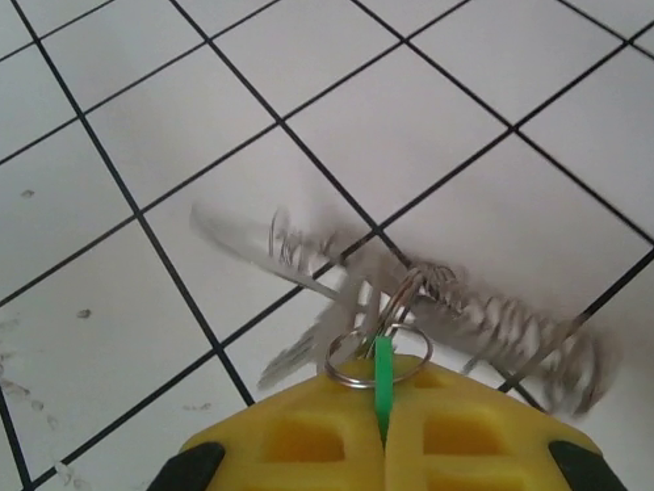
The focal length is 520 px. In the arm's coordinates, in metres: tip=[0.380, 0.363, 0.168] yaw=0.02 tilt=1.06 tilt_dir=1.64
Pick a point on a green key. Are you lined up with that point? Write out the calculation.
Green key: at (381, 365)
Going straight down, the gripper lands at: (412, 477)
Error right in the picture ≈ 0.001 m
Error up in the picture ≈ -0.001 m
Picture right, in the arm's axes = (cos(yaw), sin(yaw)) = (cos(0.02), sin(0.02)) = (1.000, 0.020)
Picture up, in the arm's axes = (-sin(yaw), cos(yaw)) = (-0.020, 1.000)
Move = error right × picture right + error up × picture up = 0.001 × (1.000, 0.020) + (-0.001) × (-0.020, 1.000) = (0.001, -0.001) m
Goal = tip + move = (0.380, 0.363) + (0.001, -0.001) = (0.381, 0.362) m
Distance to move = √(0.001² + (-0.001)²) = 0.001 m
Lined up (within 0.02 m)? 0.001 < 0.02, so yes
